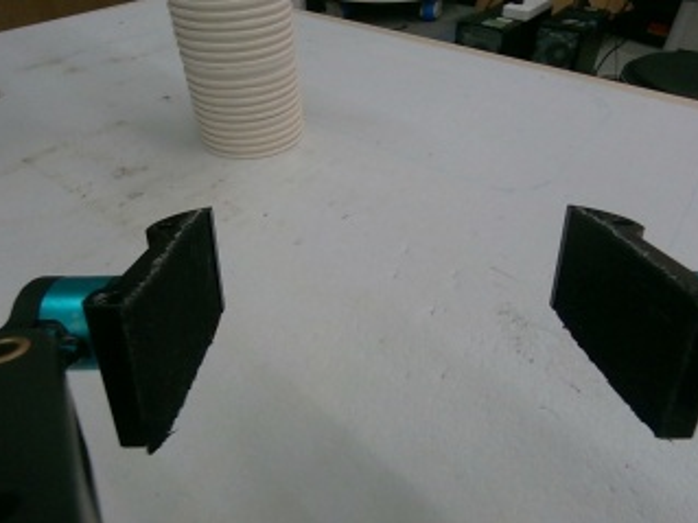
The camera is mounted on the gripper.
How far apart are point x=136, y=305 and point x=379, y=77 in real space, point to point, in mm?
384 millimetres
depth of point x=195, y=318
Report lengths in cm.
9.7 centimetres
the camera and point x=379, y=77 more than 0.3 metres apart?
Yep
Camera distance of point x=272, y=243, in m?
0.246 metres
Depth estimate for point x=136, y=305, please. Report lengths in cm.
7.3 centimetres
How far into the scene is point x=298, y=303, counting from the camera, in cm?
21.5 centimetres
